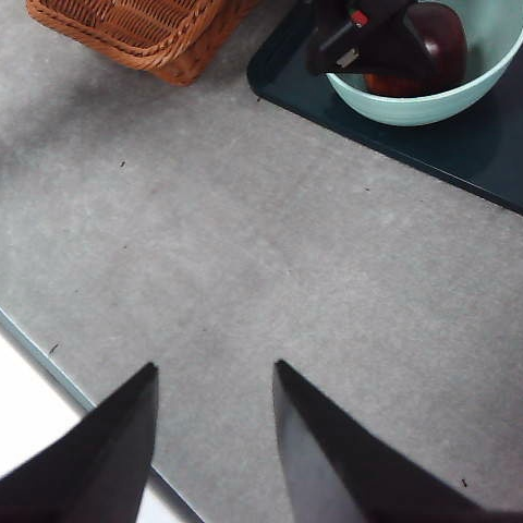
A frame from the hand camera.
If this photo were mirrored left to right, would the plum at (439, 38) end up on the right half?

No

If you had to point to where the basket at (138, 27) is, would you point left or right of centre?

Left

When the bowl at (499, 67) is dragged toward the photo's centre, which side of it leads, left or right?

Left

